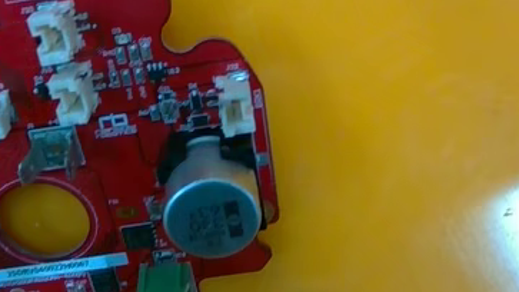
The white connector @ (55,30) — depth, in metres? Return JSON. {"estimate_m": 0.087}
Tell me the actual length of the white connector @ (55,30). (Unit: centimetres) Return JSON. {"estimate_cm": 1.0}
